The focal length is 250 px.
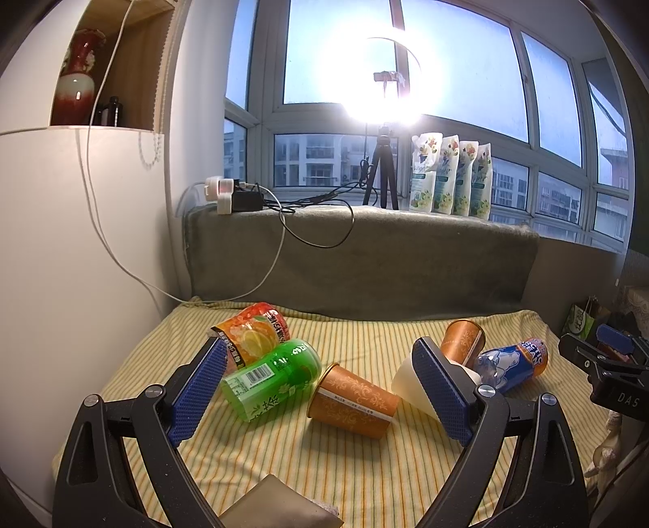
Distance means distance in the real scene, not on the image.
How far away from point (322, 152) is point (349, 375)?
1.153 metres

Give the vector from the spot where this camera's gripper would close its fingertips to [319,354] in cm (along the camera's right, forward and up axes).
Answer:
(0.0, 24.6, -9.8)

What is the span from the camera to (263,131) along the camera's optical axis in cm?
108.4

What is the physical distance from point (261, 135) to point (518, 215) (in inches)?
60.40

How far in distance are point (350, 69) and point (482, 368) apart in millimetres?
1352

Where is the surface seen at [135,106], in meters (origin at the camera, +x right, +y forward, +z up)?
(-0.436, 0.371, 0.386)

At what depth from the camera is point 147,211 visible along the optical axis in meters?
0.418

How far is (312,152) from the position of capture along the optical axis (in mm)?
1168

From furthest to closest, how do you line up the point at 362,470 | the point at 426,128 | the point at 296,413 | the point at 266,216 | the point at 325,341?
1. the point at 426,128
2. the point at 266,216
3. the point at 325,341
4. the point at 296,413
5. the point at 362,470

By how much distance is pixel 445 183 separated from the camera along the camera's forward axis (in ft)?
1.962

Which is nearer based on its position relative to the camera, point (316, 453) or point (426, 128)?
point (316, 453)

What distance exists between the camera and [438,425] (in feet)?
0.763

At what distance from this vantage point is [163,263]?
1.615ft

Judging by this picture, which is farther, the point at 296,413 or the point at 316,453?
the point at 296,413

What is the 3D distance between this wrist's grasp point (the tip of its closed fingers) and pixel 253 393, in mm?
159

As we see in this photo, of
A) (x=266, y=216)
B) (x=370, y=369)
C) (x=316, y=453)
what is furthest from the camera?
(x=266, y=216)

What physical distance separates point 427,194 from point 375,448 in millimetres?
598

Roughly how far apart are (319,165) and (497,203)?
105.7 cm

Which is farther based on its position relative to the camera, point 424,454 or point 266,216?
point 266,216

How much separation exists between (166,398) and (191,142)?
2.155ft

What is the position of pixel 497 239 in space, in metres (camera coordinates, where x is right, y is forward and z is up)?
(0.397, 0.452, 0.069)

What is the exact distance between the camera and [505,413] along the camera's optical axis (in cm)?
5.3

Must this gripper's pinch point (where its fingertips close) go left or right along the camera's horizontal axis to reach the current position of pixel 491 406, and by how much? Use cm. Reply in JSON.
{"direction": "right", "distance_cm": 5.6}

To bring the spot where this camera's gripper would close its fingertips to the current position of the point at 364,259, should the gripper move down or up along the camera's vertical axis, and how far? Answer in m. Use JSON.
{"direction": "up", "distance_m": 0.055}

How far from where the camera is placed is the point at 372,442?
0.223m

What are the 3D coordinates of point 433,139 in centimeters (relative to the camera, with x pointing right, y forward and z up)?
(30.1, 54.8, 34.7)

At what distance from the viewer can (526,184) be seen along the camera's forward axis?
107.8cm
